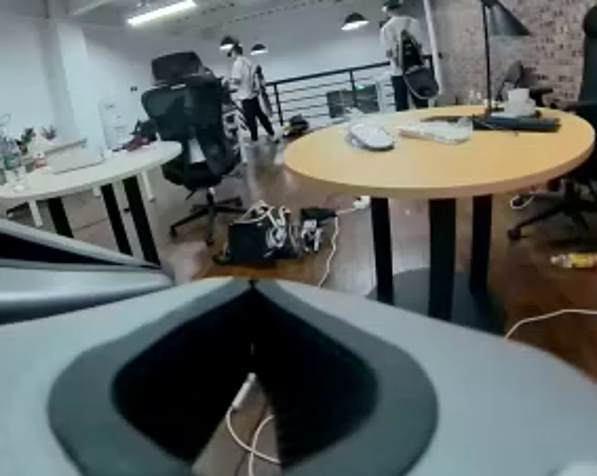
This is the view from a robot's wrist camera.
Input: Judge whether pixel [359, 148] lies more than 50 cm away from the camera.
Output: Yes
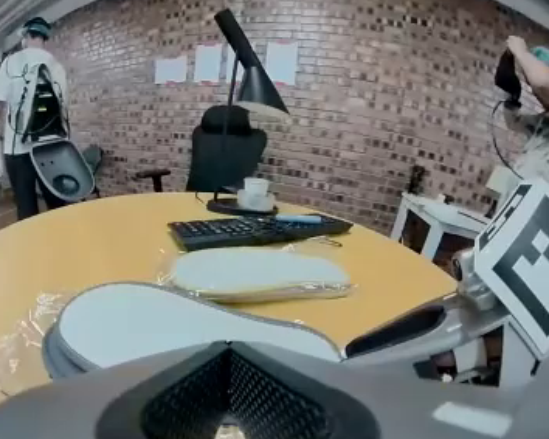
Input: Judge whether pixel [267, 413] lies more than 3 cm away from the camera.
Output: Yes
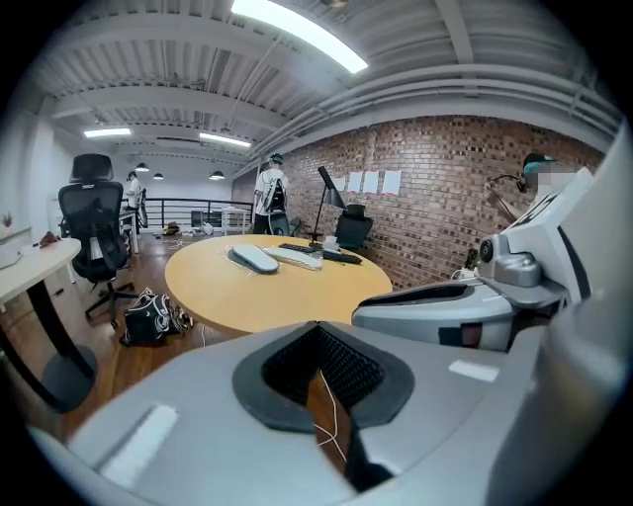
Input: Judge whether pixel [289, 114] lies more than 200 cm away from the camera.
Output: Yes
